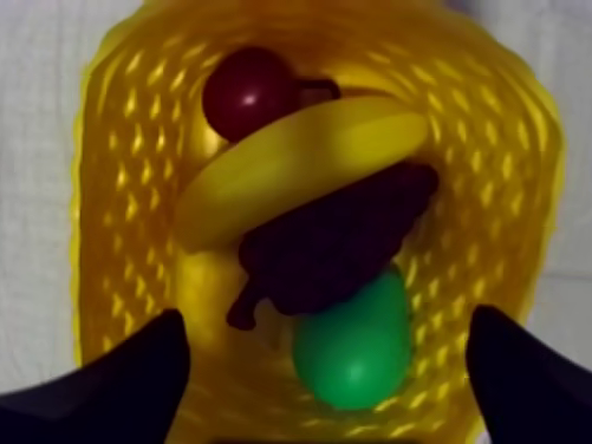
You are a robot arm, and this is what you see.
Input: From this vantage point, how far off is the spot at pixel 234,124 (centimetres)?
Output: 20.5 centimetres from the camera.
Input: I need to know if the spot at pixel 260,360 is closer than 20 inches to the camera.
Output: yes
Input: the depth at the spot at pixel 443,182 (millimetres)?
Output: The spot at pixel 443,182 sits about 231 millimetres away.
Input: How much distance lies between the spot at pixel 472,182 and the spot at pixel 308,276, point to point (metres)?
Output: Somewhere around 0.090 metres.
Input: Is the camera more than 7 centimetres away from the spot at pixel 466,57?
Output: yes
